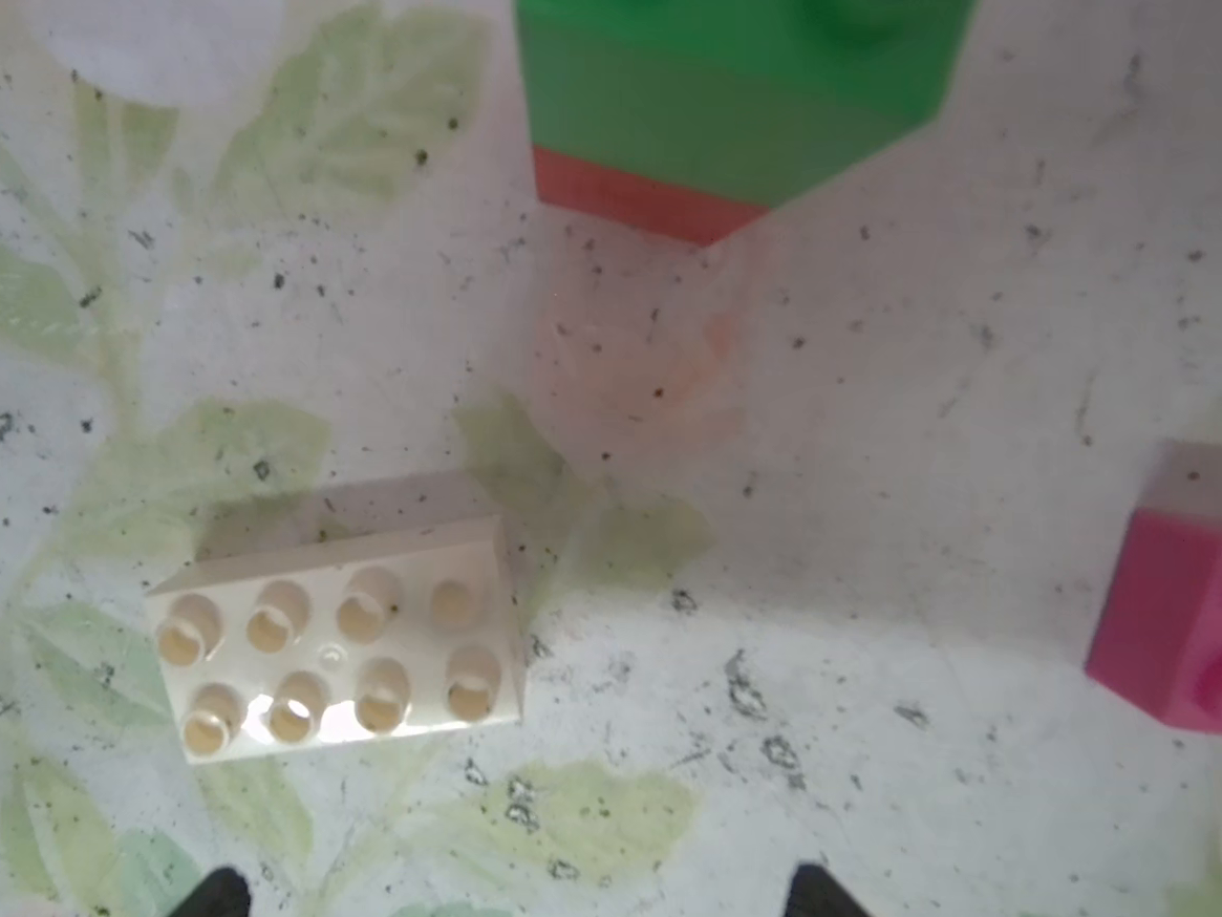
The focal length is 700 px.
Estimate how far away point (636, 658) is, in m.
0.142
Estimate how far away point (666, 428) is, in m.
0.132
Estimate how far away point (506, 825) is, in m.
0.152
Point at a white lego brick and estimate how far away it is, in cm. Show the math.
Position in the image: (356, 640)
Endpoints: (162, 671), (516, 617)
Span in the image = sqrt((516 - 162)^2 + (671 - 617)^2) = 358 px
Physical span ≈ 6.4 cm
Depth = focal length * physical span / span in the image = 700 * 6.4 / 358 = 12.5 cm
